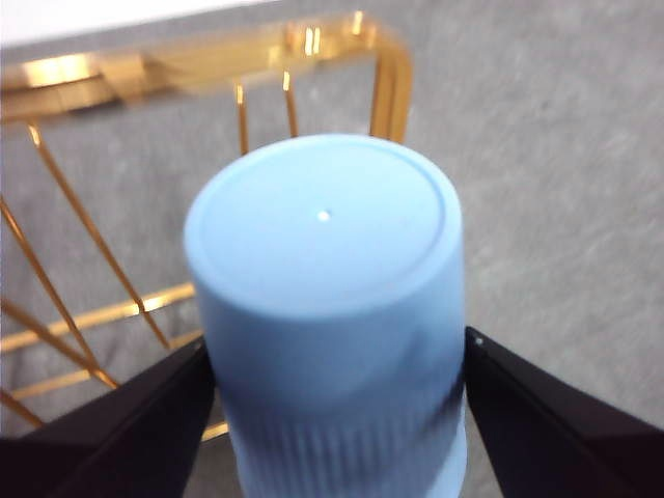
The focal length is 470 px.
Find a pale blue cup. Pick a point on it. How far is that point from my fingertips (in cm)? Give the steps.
Where the fingertips would meet: at (339, 344), depth ≈ 13.3 cm
Pale blue cup: at (324, 243), depth ≈ 9.0 cm
Forward = object depth - fingertip depth = 9.0 - 13.3 = -4.3 cm
Right of the fingertips ≈ -0.3 cm
Down from the fingertips ≈ -2.8 cm
Straight-line distance = √(forward² + right² + down²) = √((-4.3)² + (-0.3)² + (-2.8)²) = 5.1 cm
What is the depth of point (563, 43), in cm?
48.8
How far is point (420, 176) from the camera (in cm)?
10.0
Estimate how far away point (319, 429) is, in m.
0.093
